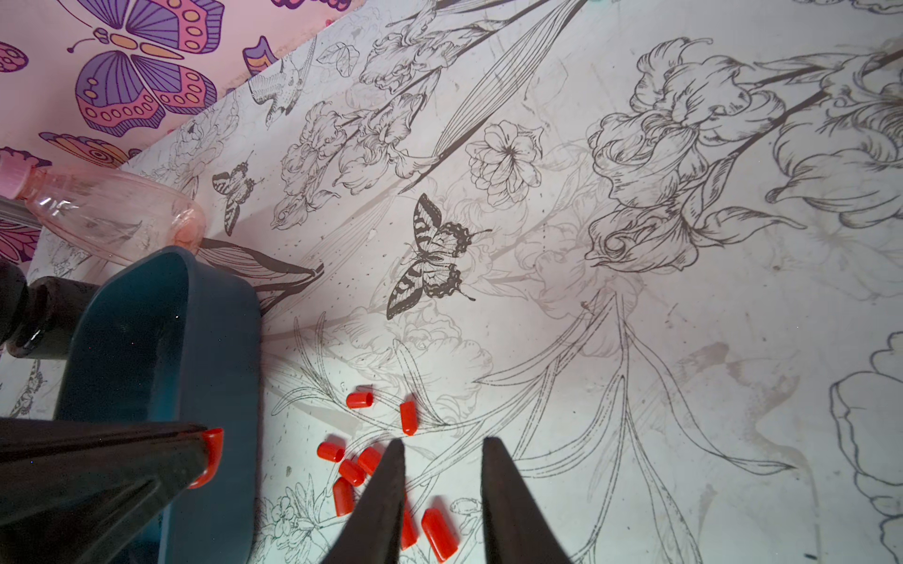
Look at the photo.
How far is the pinched sleeve @ x=212, y=457 from the fingertips, broken down into sideways, up-down and forward-back? Reply in plain English.
Answer: 9.2 cm left, 2.8 cm down and 1.9 cm forward, relative to the hand.
